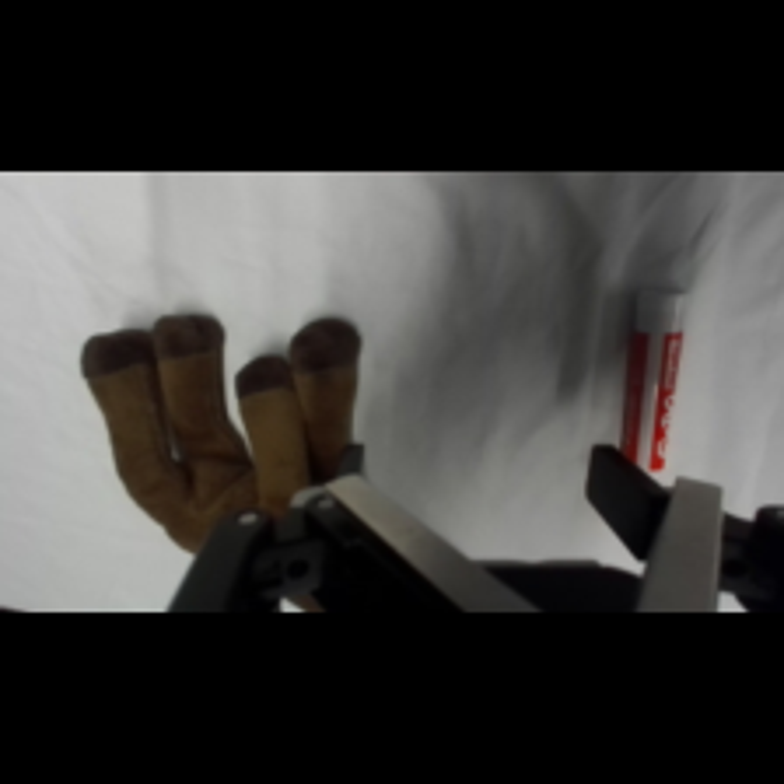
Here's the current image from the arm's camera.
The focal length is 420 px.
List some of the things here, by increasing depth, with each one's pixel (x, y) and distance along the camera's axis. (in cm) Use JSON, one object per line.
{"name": "red and white tube", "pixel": [656, 344], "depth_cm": 18.8}
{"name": "brown stuffed toy", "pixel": [176, 449], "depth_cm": 22.2}

